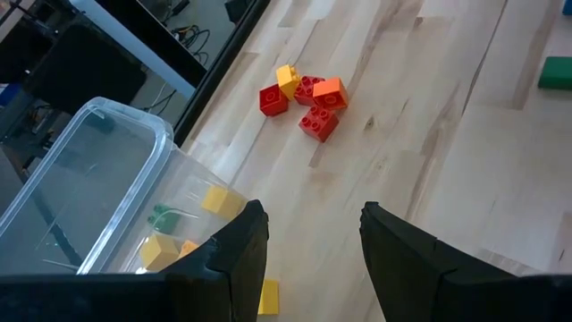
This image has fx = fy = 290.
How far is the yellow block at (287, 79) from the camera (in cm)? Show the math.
Actual span ≈ 3.9 cm
Opposite edges: (281, 66), (294, 92)
Span in pixels = √((294 − 281)² + (92 − 66)²) = 29 px
Distance from the camera = focal length × actual span / span in pixels = 290 × 3.9 / 29 = 39.0 cm
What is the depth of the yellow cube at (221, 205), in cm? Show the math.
Actual span ≈ 2.9 cm
Opposite edges: (218, 214), (229, 190)
Span in pixels = √((229 − 218)² + (214 − 190)²) = 26 px
Distance from the camera = focal length × actual span / span in pixels = 290 × 2.9 / 26 = 32.3 cm
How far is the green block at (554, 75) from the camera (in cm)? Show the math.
Actual span ≈ 2.8 cm
Opposite edges: (554, 89), (556, 57)
Span in pixels = √((556 − 554)² + (89 − 57)²) = 32 px
Distance from the camera = focal length × actual span / span in pixels = 290 × 2.8 / 32 = 25.4 cm
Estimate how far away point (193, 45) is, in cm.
232.5
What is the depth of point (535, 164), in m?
0.233
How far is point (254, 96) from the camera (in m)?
0.428
